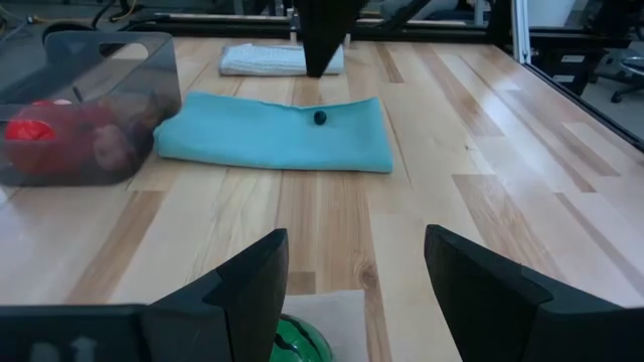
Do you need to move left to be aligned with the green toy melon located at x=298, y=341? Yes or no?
yes
